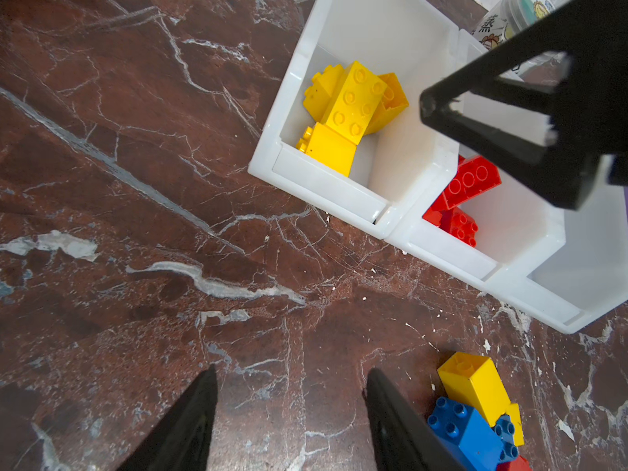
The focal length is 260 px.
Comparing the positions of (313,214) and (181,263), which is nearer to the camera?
(181,263)

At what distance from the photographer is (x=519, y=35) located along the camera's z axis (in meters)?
0.101

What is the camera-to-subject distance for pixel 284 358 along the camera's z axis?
19.2 centimetres

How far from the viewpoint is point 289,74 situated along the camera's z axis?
6.07 inches

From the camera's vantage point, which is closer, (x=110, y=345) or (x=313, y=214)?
(x=110, y=345)

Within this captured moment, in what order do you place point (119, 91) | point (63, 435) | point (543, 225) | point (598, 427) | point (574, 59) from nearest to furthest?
point (574, 59) < point (63, 435) < point (119, 91) < point (543, 225) < point (598, 427)

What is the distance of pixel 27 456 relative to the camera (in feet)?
0.404

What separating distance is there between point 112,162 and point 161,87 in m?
0.068

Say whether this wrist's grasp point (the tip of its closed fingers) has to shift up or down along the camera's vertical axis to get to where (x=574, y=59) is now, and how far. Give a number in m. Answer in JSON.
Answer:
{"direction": "up", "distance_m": 0.103}

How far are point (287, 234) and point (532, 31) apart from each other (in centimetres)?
16.5

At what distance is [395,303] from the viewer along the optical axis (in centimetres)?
24.7

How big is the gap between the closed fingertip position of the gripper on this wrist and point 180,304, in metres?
0.110

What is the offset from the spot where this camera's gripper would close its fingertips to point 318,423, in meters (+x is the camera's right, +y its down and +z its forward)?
(0.011, 0.078, 0.099)

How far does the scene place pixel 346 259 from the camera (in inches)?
9.23

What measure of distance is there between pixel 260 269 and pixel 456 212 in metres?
0.203

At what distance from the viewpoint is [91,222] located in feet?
0.510

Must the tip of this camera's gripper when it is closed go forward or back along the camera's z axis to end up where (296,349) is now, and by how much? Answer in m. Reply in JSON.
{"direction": "forward", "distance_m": 0.103}

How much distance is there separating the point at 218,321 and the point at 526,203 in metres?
0.277

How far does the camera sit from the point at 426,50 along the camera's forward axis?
252 mm

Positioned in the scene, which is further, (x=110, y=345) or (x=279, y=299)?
(x=279, y=299)

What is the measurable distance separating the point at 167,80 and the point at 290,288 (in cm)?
18.1

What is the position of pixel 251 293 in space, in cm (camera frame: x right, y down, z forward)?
(-4.7, 4.0, 19.1)

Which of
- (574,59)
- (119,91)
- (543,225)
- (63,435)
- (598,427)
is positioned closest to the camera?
(574,59)

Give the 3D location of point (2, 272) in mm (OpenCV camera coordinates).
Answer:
(-175, 19, 132)

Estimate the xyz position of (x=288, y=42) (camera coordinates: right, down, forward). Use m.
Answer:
(-0.026, -0.178, 0.258)

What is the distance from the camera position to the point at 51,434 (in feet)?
0.422

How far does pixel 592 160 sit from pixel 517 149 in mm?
25
